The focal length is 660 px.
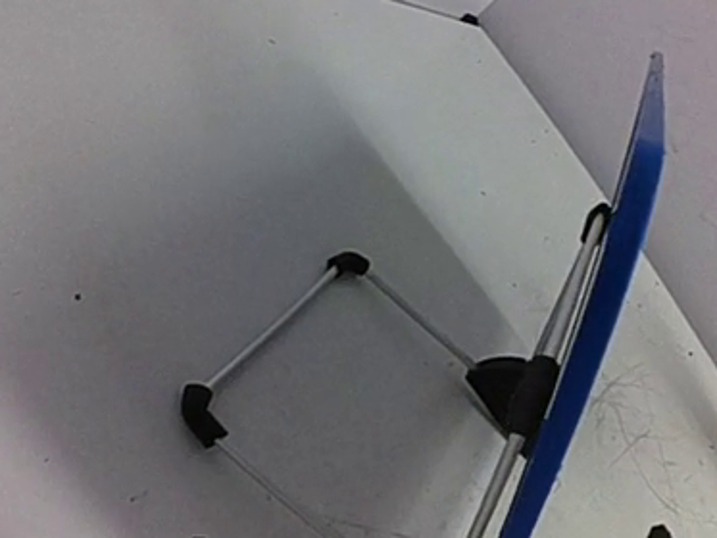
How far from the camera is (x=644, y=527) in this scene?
415mm

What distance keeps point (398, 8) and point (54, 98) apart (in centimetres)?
46.7

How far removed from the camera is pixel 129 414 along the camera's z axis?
9.22 inches

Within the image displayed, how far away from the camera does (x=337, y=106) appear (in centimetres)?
46.5

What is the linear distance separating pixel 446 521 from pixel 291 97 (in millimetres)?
287

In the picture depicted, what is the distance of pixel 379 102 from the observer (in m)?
0.514

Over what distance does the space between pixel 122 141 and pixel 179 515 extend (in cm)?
18.2

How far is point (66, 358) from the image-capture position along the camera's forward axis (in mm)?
229

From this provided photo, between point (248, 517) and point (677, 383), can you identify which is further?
point (677, 383)

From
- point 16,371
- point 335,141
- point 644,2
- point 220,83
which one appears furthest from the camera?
point 644,2

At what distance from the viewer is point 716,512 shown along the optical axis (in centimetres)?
50.4

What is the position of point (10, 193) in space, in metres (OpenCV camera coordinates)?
(-0.147, -0.030, 0.249)

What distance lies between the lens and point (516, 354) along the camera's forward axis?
43.1 cm

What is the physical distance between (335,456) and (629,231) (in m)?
0.202

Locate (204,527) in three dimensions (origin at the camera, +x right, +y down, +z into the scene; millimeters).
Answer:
(-58, 95, 227)

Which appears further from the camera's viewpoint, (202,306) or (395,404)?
(395,404)

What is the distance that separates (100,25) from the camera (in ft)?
1.125
